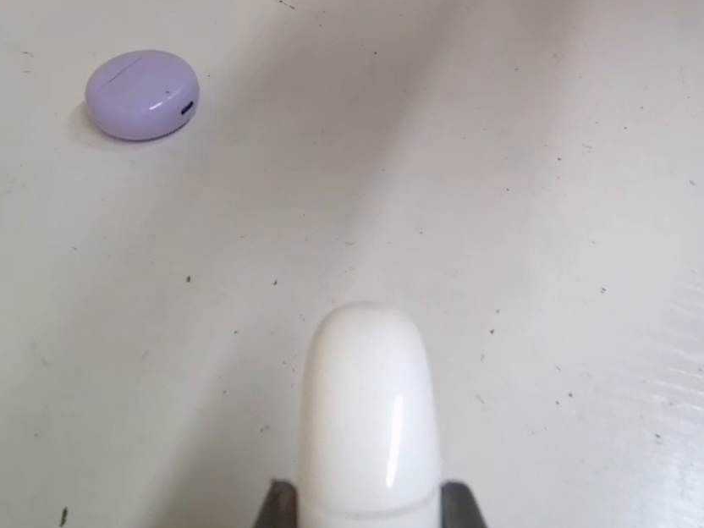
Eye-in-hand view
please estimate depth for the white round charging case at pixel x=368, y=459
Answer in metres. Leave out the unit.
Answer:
0.077
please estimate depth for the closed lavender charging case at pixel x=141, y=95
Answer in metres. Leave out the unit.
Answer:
0.251
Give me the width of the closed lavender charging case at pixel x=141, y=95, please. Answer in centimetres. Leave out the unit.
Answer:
4.9
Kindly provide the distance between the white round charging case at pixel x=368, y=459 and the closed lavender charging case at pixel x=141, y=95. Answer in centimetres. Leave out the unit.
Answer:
21.4
